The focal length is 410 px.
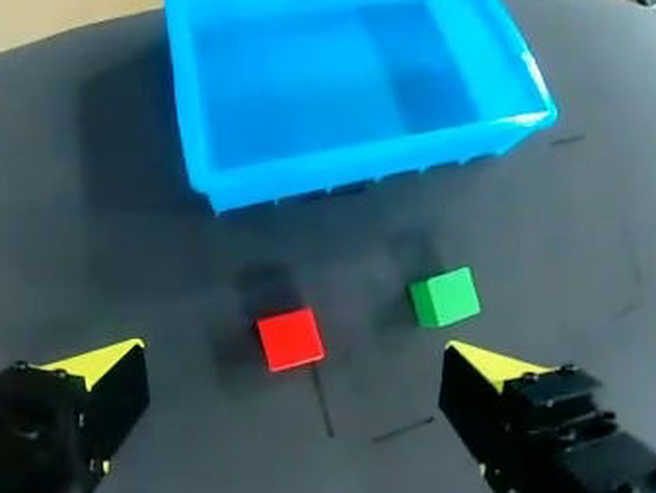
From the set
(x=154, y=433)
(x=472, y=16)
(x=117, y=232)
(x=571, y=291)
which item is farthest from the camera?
(x=571, y=291)

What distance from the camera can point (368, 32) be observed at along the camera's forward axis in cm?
29.1

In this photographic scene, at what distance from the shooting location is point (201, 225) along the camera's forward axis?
9.80 inches

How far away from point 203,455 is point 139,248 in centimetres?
13.6

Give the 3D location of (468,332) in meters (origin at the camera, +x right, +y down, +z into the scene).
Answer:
(0.095, 0.059, 0.263)

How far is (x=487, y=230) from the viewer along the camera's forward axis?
28.0 cm

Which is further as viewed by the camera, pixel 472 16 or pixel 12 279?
pixel 472 16

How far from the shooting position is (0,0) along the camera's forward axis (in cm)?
95.7

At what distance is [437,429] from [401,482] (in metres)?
0.042

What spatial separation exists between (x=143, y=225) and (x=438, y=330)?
203mm

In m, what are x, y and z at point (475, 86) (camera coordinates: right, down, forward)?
(0.119, -0.121, 0.290)

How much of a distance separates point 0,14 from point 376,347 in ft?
5.427

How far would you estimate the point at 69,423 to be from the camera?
6.4cm

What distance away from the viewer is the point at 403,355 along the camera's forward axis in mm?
253

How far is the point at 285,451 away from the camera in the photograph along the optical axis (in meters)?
0.230

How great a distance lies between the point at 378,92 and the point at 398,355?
0.602 ft

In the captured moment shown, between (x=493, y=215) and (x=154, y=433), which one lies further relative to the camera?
(x=493, y=215)

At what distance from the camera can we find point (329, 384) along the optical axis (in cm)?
24.3

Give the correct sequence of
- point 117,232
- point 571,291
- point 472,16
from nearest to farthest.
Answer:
point 117,232 < point 472,16 < point 571,291

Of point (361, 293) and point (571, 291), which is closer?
point (361, 293)

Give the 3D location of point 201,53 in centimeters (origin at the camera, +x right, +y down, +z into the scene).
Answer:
(-9.0, -13.7, 26.0)

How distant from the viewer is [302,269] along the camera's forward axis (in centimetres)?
25.4

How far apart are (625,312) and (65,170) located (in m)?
0.464
